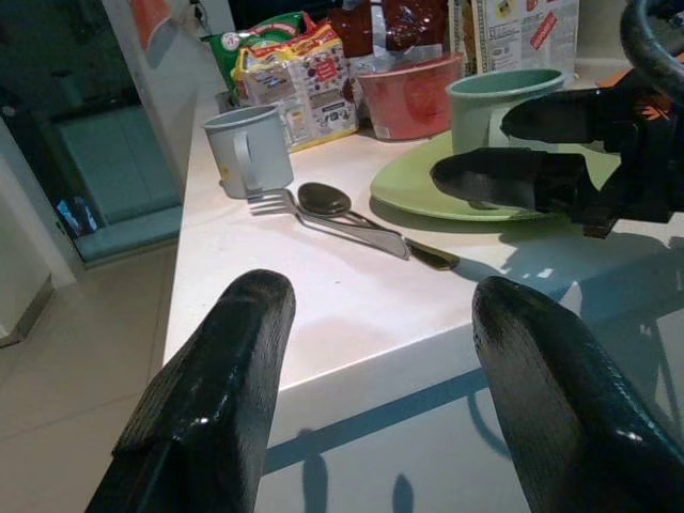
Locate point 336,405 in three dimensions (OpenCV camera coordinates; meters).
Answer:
(-0.005, 0.077, 0.224)

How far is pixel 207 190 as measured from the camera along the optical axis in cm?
50.7

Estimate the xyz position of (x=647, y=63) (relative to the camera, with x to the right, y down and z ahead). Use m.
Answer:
(0.068, -0.044, 0.098)

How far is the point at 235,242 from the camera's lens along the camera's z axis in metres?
0.37

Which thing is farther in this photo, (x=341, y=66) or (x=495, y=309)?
(x=341, y=66)

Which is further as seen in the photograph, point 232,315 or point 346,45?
point 346,45

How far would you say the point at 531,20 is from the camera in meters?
0.53

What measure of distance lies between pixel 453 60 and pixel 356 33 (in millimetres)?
151

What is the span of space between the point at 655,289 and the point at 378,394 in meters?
0.18

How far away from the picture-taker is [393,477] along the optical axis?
0.28 meters

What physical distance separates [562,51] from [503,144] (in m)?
0.37

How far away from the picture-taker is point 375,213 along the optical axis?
36.1cm

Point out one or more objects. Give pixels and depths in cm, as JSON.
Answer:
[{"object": "glossy white tabletop", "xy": [320, 310], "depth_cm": 26.0}]

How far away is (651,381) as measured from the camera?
0.31 metres

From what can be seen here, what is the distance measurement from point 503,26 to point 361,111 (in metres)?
0.20

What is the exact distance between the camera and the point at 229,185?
456 mm

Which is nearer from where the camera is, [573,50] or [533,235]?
[533,235]

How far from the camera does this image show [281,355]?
0.10 metres
